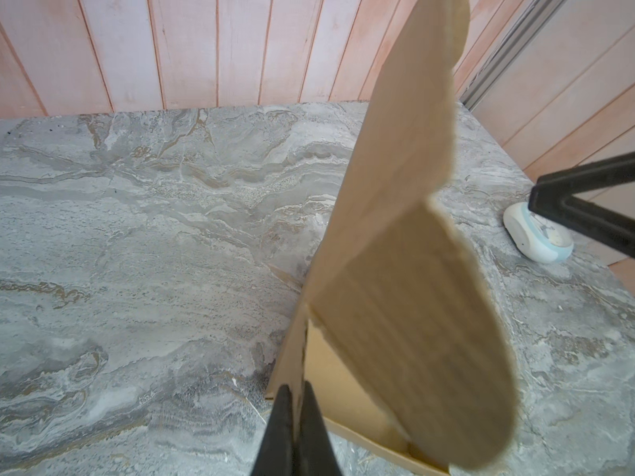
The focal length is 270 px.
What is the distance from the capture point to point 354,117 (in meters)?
0.510

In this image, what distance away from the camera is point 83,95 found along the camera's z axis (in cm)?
31.4

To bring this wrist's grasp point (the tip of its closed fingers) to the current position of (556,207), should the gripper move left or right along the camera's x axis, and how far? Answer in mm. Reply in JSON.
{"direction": "right", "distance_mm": 150}

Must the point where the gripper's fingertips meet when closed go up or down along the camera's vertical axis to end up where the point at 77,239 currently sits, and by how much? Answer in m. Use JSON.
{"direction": "up", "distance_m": 0.052}

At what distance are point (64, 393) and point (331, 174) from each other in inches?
14.83

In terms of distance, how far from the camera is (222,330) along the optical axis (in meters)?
0.257

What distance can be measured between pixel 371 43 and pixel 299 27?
145 mm

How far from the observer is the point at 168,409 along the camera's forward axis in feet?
0.697

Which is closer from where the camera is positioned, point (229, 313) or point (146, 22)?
point (229, 313)

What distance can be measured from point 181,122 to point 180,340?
28.1 cm

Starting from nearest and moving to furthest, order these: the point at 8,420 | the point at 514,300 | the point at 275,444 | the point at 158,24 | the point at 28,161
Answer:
1. the point at 275,444
2. the point at 8,420
3. the point at 28,161
4. the point at 158,24
5. the point at 514,300

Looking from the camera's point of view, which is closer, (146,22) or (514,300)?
(146,22)

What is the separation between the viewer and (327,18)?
400 mm

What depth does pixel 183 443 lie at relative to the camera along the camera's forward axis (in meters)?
0.206

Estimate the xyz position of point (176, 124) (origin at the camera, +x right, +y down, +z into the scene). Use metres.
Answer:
(-0.199, -0.148, 0.362)

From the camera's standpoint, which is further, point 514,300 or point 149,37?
point 514,300

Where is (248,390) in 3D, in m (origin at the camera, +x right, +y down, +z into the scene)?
(-0.065, 0.133, 0.240)

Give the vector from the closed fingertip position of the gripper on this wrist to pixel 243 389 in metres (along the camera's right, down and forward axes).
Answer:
(-0.060, 0.078, 0.147)

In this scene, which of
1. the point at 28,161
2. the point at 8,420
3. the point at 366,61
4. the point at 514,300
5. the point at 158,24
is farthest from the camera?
the point at 366,61

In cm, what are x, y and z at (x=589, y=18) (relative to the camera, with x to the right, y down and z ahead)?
(49.1, -37.4, 54.8)

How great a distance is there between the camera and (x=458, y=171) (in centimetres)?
53.6

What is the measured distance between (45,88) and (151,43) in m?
0.131

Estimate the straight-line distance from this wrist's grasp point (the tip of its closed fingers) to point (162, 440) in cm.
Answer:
18.9

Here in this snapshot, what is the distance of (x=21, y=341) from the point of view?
198 mm

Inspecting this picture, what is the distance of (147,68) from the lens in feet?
1.079

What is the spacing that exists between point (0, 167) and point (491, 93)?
0.902 m

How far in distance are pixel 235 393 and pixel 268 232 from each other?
16.9 centimetres
